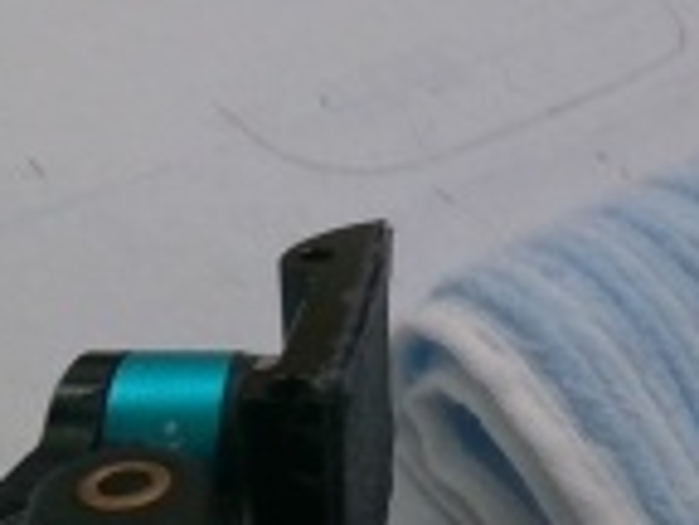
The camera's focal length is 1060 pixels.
Between the spot at x=269, y=522 and the spot at x=36, y=104, which is nearer the lens?
The spot at x=269, y=522.
how far away is the spot at x=351, y=386 from the camera in this shot
No need to be exact.
3 inches.
Depth estimate for the spot at x=565, y=138, please. No need to be exact.
10 inches.
